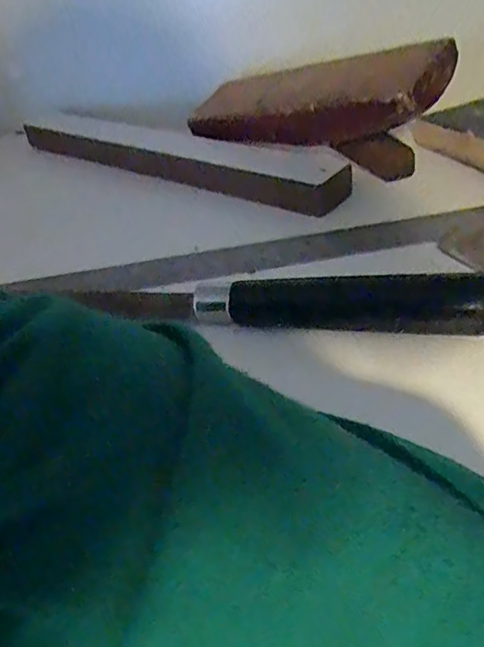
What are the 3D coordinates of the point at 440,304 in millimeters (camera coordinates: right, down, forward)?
(81, -8, 230)

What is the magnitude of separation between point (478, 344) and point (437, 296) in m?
0.025

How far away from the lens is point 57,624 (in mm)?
165

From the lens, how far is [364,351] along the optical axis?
0.768 feet

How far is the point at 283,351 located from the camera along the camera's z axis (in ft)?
0.797

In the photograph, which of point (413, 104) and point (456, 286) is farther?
point (413, 104)

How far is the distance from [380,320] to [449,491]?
11.3 centimetres

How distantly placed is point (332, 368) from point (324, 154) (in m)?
0.166

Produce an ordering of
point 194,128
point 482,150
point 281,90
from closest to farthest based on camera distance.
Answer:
point 482,150 < point 281,90 < point 194,128

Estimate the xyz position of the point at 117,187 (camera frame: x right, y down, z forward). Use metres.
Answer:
(-0.103, -0.113, 0.463)

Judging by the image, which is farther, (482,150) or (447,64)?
(482,150)

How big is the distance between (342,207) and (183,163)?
120mm

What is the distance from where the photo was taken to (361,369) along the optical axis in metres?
0.227

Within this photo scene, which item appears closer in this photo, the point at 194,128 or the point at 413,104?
the point at 413,104

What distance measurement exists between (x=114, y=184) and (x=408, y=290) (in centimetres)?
30.6

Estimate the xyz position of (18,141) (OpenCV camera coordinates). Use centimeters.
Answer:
(-22.3, -18.2, 55.4)

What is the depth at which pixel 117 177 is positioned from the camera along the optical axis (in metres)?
0.452

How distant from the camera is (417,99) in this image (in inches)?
11.47

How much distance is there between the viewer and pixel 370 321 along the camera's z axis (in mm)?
240

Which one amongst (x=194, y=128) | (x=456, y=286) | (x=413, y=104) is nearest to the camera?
(x=456, y=286)

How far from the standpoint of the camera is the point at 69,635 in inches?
6.29

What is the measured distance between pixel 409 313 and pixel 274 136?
184 millimetres

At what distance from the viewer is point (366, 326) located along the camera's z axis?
24.1 cm
